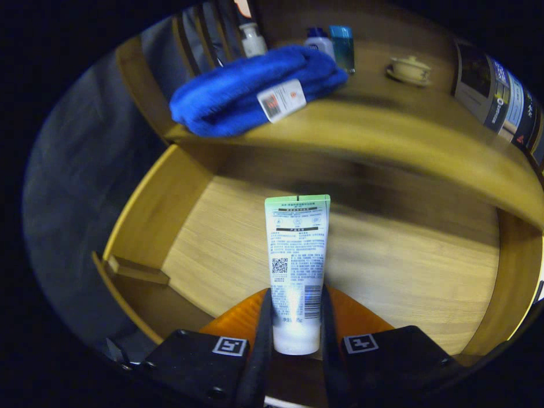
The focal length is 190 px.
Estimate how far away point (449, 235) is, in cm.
21.8
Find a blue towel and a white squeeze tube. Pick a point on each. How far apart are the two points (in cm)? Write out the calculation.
Blue towel: at (215, 107), depth ≈ 12.5 cm
White squeeze tube: at (298, 213), depth ≈ 11.7 cm
Offset in the image plane ≈ 12.5 cm
Depth offset = 12.5 - 11.7 = 0.8 cm
Straight-line distance = √(offset in the image plane² + depth offset²) = √(12.5² + 0.8²) = 12.5 cm
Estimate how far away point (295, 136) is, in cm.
16.3
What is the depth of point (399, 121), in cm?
16.0
